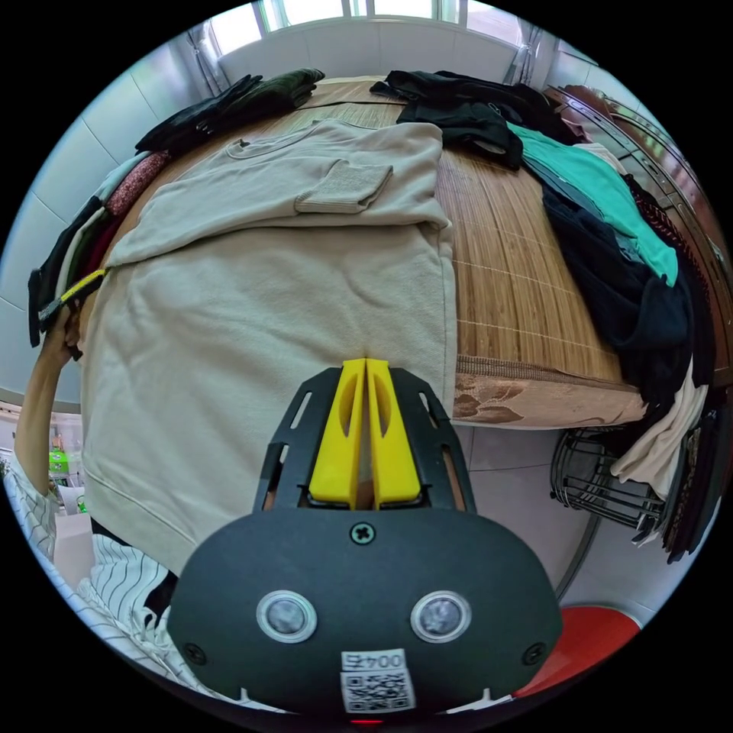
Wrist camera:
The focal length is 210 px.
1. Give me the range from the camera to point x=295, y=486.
61 mm.
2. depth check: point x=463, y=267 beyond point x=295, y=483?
Yes.
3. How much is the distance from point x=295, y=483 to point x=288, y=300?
164 mm.
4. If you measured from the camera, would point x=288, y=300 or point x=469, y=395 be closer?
Point x=288, y=300.
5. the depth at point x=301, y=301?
180 mm.
